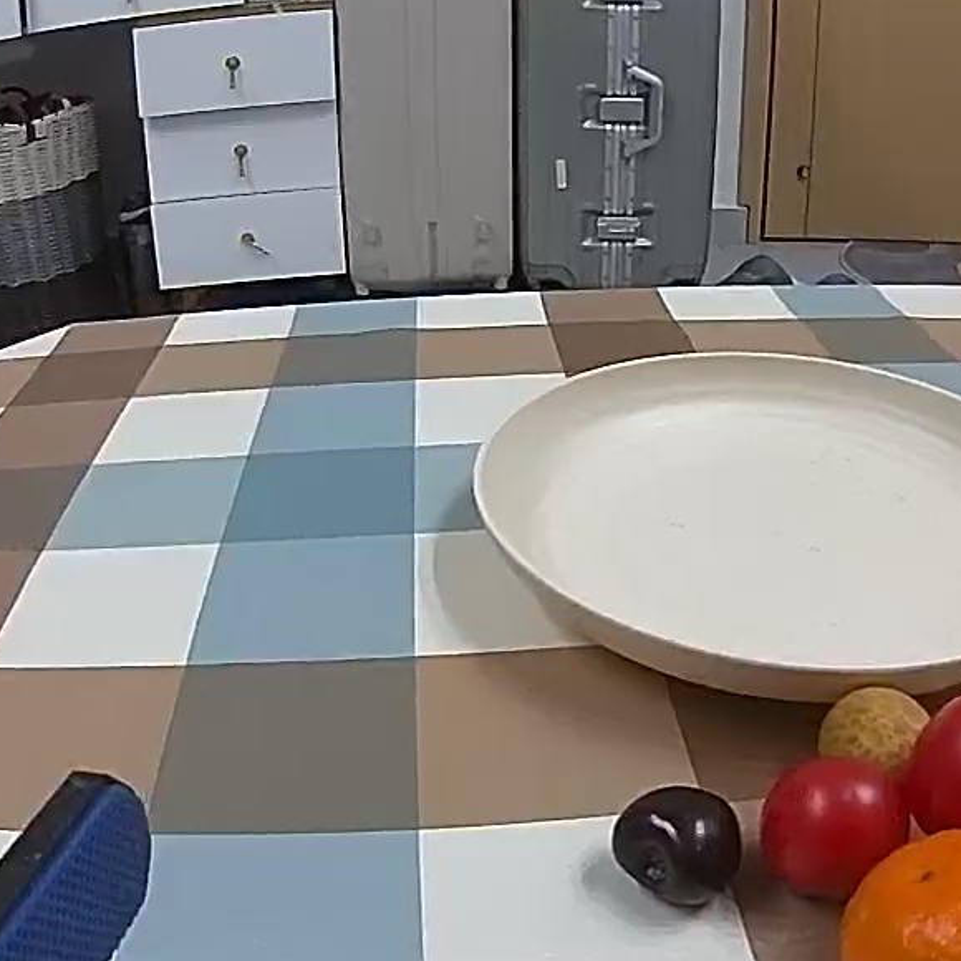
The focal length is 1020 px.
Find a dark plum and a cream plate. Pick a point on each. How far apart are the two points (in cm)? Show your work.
Dark plum: at (678, 845), depth ≈ 19.3 cm
Cream plate: at (791, 514), depth ≈ 33.8 cm
Difference across the image ≈ 8.2 cm
Depth difference = 33.8 - 19.3 = 14.5 cm
Straight-line distance = √(difference across the image² + depth difference²) = √(8.2² + 14.5²) = 16.7 cm
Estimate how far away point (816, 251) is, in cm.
222.2
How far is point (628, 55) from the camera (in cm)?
156.2
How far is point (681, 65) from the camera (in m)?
1.581
